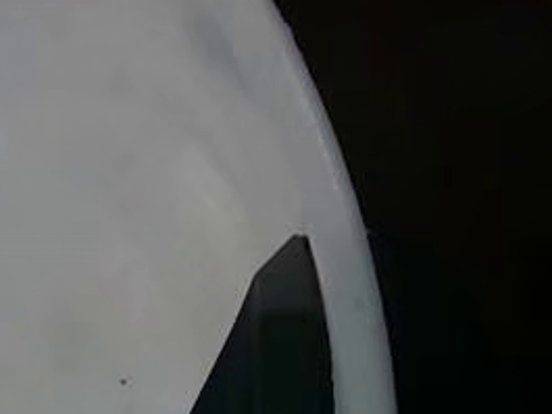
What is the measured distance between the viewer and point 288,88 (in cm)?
7.2

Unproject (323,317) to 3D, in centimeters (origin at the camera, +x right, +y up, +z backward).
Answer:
(0.4, -0.9, -7.5)

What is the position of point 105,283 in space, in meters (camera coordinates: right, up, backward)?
(-0.028, -0.012, -0.137)

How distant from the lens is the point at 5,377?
15.2 centimetres

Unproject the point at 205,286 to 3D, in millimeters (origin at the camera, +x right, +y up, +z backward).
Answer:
(-11, -11, -125)

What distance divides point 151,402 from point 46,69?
5.5cm

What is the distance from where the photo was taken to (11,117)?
143mm

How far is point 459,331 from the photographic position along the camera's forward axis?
0.080 m

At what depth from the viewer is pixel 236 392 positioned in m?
0.073

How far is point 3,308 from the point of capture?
15.1 centimetres

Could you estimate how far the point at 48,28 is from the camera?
130 millimetres

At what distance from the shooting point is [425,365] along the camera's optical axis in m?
0.077

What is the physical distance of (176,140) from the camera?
12.3 centimetres

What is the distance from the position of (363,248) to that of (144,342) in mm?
73
